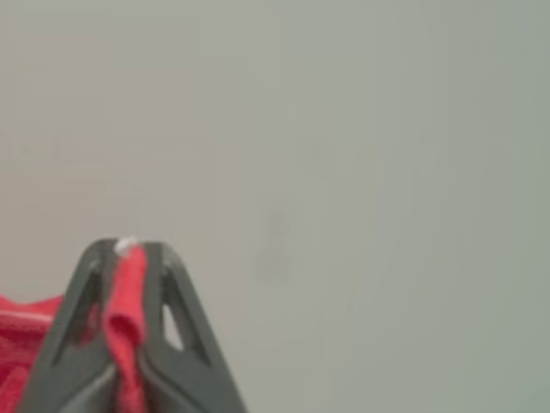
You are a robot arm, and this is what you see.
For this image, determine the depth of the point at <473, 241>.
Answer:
roughly 42.3 centimeters
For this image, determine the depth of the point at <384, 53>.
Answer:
roughly 41.5 centimeters
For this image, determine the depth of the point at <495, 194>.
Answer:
roughly 42.4 centimeters
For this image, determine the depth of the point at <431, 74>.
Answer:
roughly 41.8 centimeters
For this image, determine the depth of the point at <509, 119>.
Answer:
roughly 42.2 centimeters
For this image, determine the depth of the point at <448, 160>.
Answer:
roughly 42.4 centimeters
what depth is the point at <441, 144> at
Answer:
roughly 42.2 centimeters
